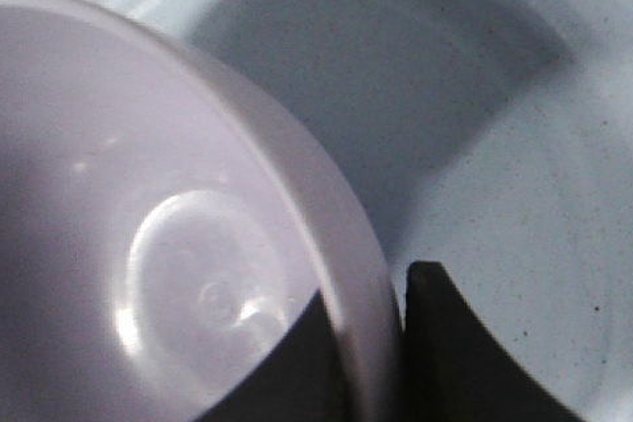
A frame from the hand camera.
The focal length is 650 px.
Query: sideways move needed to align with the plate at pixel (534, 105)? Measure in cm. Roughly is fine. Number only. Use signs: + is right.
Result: +3
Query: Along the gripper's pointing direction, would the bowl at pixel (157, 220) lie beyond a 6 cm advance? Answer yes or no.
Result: no
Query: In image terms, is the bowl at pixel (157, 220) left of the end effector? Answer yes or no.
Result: yes
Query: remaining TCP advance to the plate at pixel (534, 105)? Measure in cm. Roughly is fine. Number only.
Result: 3
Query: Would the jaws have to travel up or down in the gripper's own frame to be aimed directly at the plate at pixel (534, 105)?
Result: up
